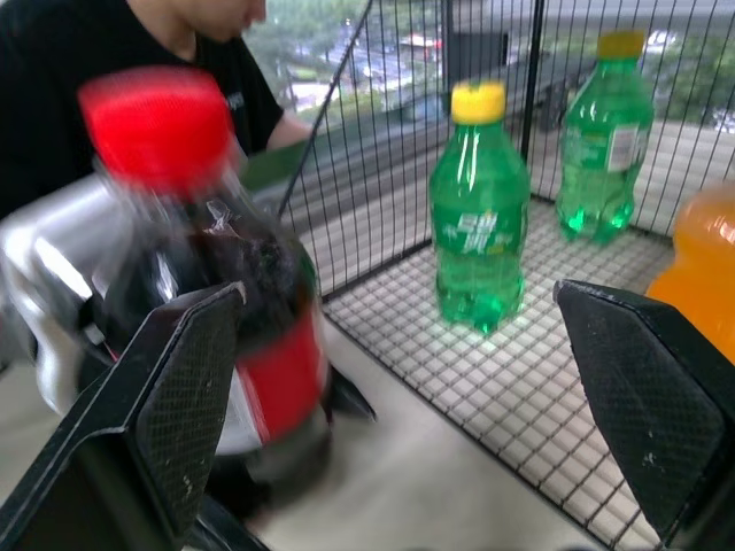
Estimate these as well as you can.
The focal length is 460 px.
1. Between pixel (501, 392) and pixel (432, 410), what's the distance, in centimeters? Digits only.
4
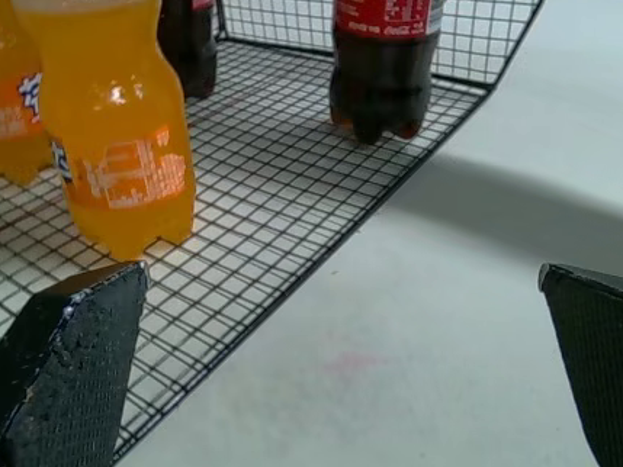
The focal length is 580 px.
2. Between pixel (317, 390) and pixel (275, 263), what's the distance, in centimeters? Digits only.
8
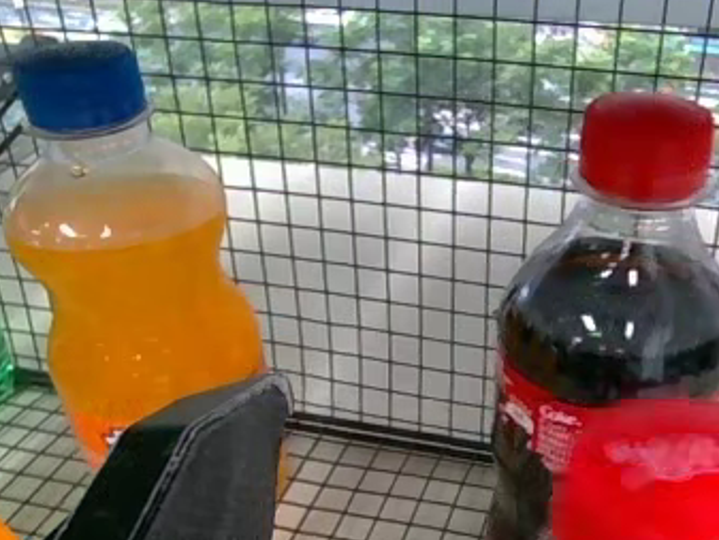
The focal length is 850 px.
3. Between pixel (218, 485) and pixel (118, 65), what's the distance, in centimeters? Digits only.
17
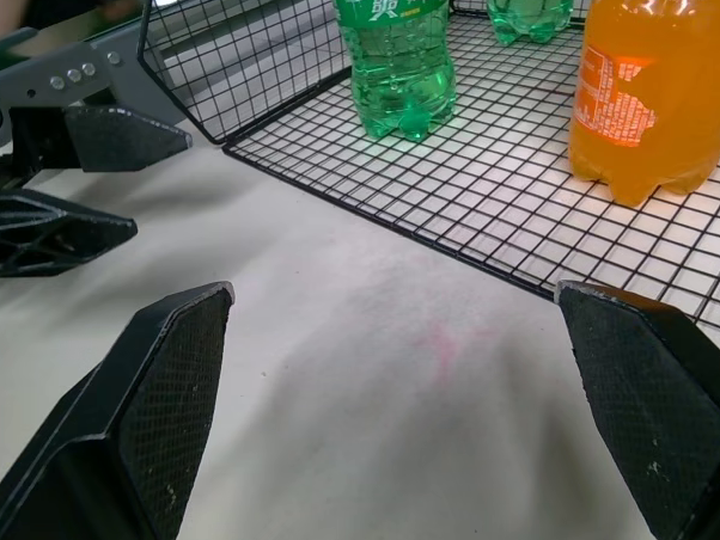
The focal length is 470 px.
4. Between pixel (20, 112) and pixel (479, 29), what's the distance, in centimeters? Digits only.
33
